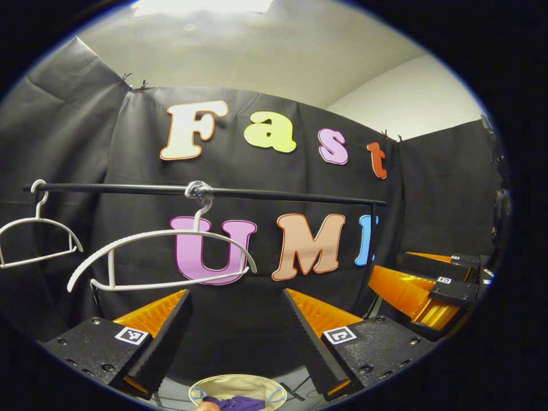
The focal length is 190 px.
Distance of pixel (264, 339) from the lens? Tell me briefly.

The range from the camera to pixel (264, 339) is 607 mm.

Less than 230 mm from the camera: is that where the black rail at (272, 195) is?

No.

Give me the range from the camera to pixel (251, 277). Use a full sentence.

From the viewpoint of this photo, pixel (251, 277) is 627 mm away.

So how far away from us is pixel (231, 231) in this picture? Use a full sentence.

The estimated depth of pixel (231, 231) from the camera is 623 mm.

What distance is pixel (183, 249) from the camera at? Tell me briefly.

By my estimate, pixel (183, 249) is 590 mm from the camera.

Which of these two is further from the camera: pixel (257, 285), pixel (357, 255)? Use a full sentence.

Measured from the camera, the farther of pixel (257, 285) and pixel (357, 255) is pixel (357, 255).

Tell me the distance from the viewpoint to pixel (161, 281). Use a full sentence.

Relative to the camera, pixel (161, 281) sits at a depth of 525 mm.

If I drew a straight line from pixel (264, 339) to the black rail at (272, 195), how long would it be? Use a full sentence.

The real-world distance between pixel (264, 339) and the black rail at (272, 195) is approximately 752 mm.

